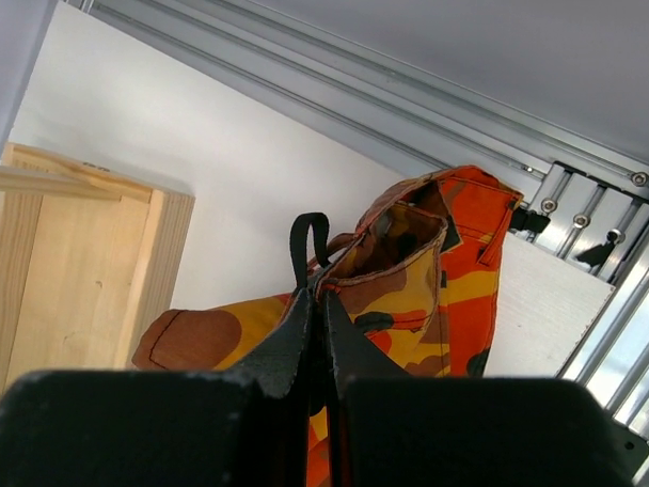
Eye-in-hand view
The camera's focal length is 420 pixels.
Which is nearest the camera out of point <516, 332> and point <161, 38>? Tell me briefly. Point <516, 332> is closest.
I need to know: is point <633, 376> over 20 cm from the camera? Yep.
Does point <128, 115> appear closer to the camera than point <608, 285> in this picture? Nope.
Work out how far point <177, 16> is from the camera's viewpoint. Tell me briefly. Maybe 49.6 cm.
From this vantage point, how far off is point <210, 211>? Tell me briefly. Maybe 46.0 cm.
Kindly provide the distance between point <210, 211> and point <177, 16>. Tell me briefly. They're about 24.4 cm apart.
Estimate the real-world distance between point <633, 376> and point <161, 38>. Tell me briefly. ~59.5 cm
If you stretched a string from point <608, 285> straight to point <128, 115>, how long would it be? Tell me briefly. approx 52.7 cm
